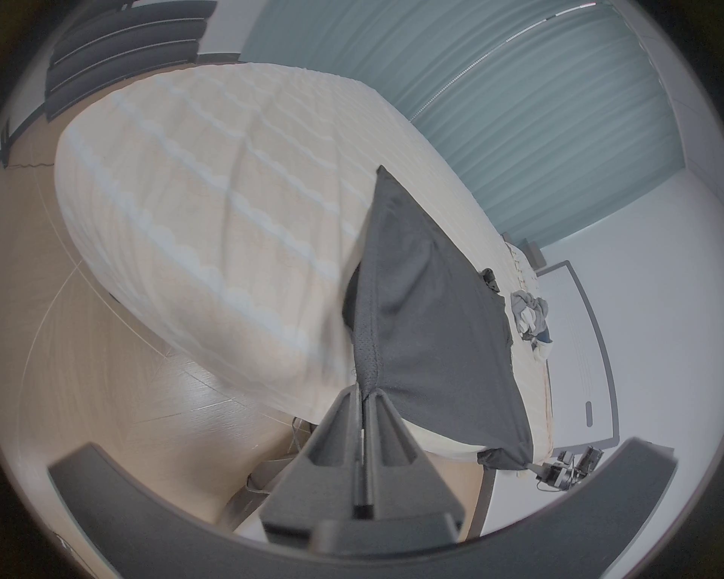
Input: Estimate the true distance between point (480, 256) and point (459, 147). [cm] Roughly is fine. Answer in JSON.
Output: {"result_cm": 117}
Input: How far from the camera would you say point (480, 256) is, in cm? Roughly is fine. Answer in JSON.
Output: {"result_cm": 64}
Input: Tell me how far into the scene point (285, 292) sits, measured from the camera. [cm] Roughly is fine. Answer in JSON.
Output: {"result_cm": 17}
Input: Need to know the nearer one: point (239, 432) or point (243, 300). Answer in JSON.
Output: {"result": "point (243, 300)"}
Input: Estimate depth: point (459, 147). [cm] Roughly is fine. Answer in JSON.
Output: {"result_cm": 121}
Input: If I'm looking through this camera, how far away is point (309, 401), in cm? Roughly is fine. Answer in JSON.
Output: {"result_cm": 17}
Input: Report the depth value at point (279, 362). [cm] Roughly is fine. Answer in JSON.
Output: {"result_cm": 15}
